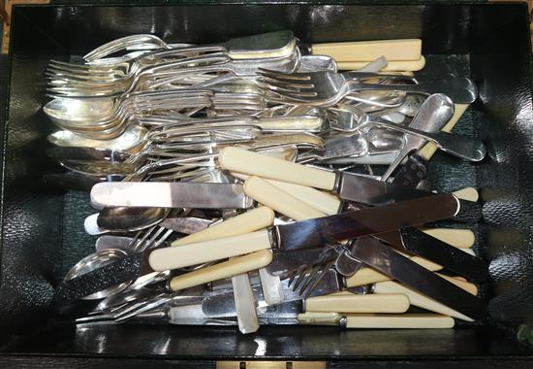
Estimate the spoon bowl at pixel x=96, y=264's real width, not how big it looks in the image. 3.8 cm.
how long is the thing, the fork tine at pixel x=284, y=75 4.2 cm.
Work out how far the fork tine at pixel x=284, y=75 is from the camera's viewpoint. 71.7 cm.
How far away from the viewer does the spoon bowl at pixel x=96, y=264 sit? 73.7 cm.
